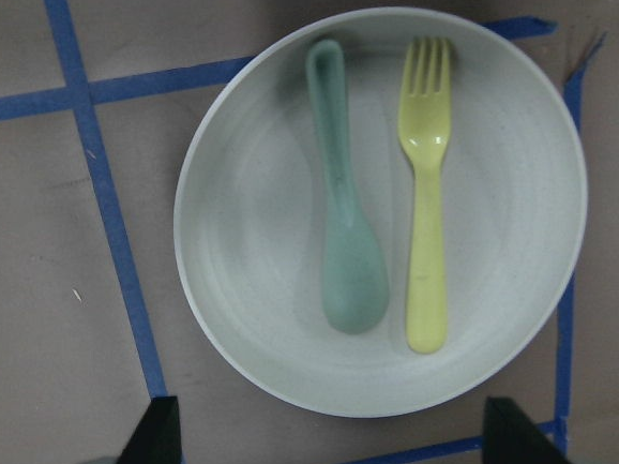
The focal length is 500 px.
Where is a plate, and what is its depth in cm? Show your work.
Location: (248, 207)
Opposite edges: (175, 212), (585, 212)
Apparent size = 585 - 175 = 410 px
True size: about 19.8 cm
Distance = focal length * true size / apparent size = 500 * 19.8 / 410 = 24.1 cm
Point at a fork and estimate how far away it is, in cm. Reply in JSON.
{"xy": [424, 92], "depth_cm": 23.4}
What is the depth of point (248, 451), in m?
0.310
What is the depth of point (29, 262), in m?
0.260
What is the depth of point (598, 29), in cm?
24.8
